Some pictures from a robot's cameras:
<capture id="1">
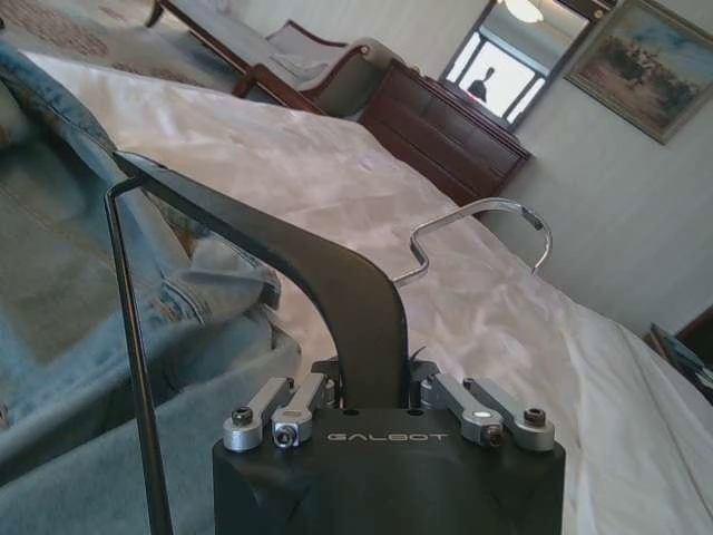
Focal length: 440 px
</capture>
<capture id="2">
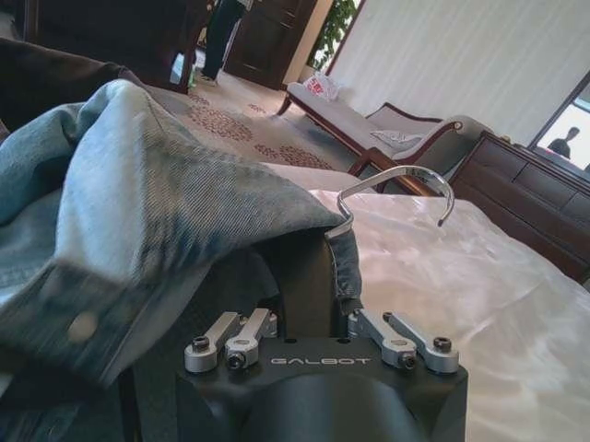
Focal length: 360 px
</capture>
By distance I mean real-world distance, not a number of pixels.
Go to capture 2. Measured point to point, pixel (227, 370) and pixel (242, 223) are 0.08 meters apart.
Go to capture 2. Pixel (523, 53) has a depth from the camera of 2.95 meters.
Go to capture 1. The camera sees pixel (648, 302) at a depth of 3.09 meters.
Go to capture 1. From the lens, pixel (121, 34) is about 3.00 meters away.
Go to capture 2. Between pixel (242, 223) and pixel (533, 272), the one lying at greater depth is pixel (533, 272).
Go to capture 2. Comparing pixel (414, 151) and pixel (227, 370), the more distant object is pixel (414, 151).
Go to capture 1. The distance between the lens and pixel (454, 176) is 3.02 meters.
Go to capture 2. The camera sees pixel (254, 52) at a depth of 4.50 meters.
